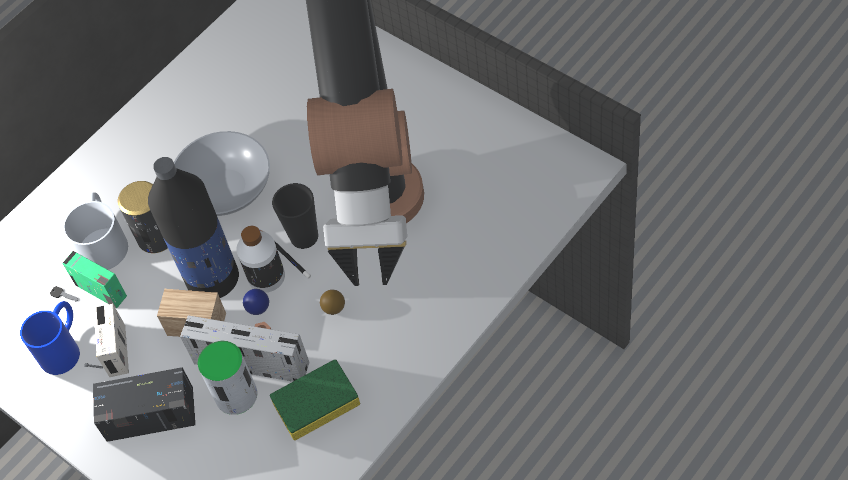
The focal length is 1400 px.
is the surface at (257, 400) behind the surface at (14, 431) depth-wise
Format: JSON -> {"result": false}
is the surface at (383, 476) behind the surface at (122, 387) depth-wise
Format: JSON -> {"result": true}
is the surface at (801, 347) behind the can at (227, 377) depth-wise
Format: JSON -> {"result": true}
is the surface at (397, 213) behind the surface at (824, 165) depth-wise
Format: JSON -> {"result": false}
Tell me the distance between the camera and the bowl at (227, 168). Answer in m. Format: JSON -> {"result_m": 2.4}
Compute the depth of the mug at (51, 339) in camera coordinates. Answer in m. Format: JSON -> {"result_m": 2.2}
